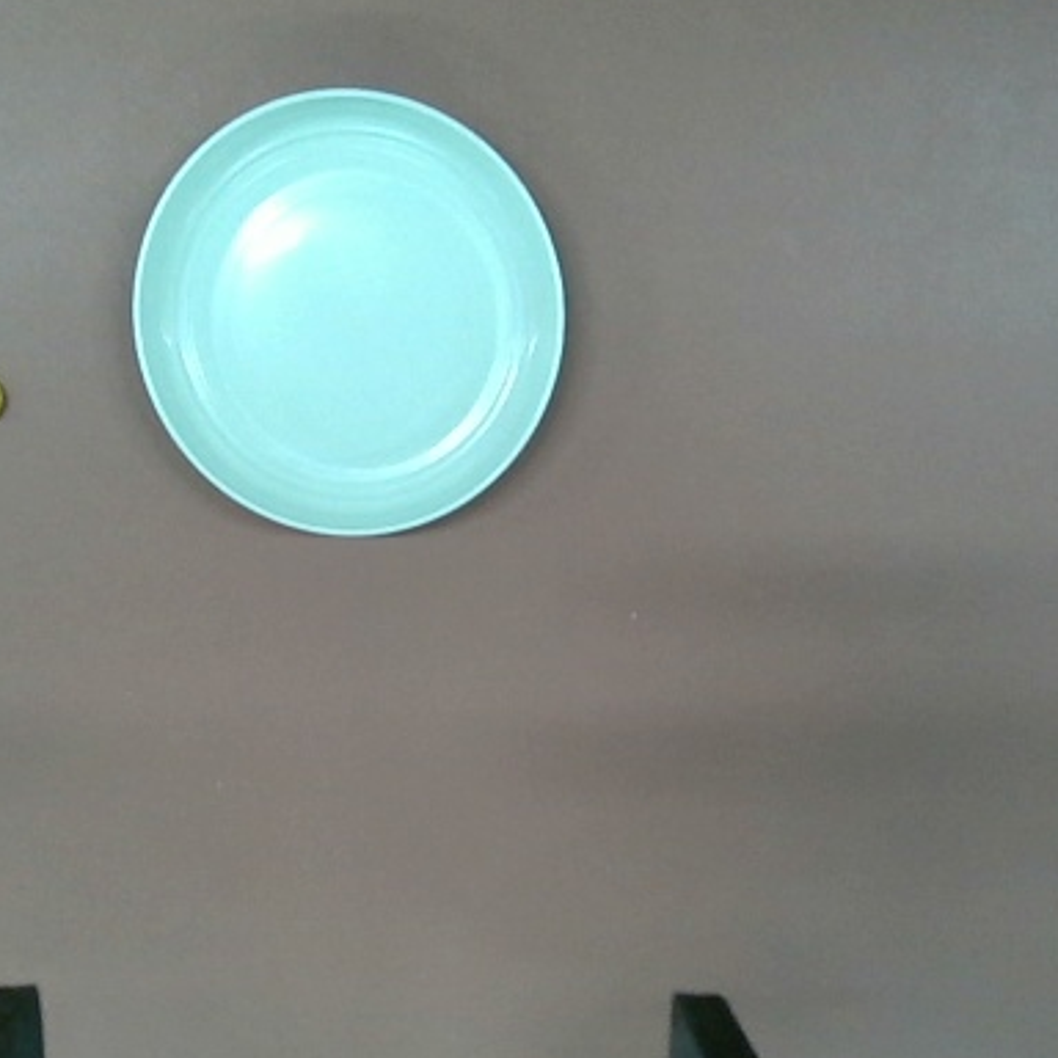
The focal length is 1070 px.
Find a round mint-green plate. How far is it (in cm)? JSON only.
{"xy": [348, 309], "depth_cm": 50.9}
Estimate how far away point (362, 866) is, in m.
0.60
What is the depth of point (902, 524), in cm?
54.6
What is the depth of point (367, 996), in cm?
62.3
